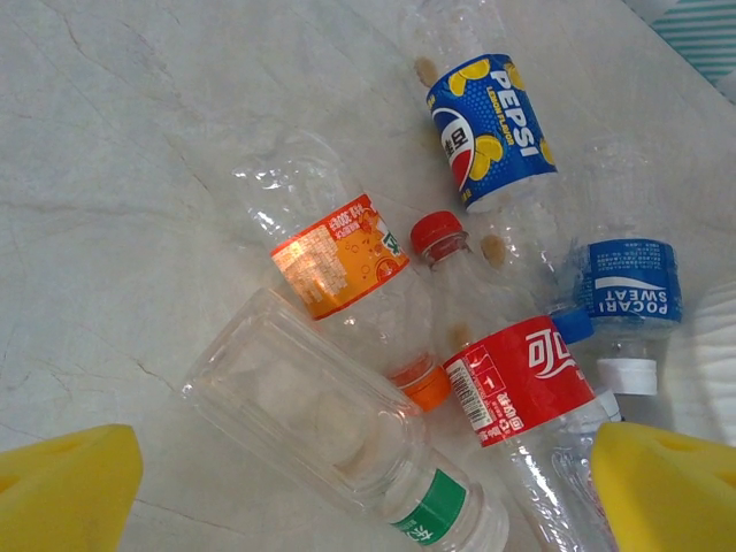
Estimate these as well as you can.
Q1. Which lies at a smaller distance from the gripper's fingertips, the Pocari bottle near column 627, row 282 or the orange-label bottle near column 339, row 257?
A1. the orange-label bottle

Q2. Which object is farther from the gripper's fingertips in 3D space, the Pepsi bottle near column 489, row 128 or the red-label bottle near column 523, row 381?
A2. the Pepsi bottle

Q3. Seen from the wrist camera, is moving the Pepsi bottle near column 489, row 128 toward the flattened green-label bottle near column 335, row 427 a move to the right or to the left?
A3. left

Q4. If the gripper moves 2in straight forward, do its fingertips overshoot the position level with the flattened green-label bottle near column 335, row 427?
A4. no

Q5. Looking at the picture, is the Pepsi bottle near column 489, row 128 down or up from the flattened green-label bottle near column 335, row 427? Just say which.
A5. up

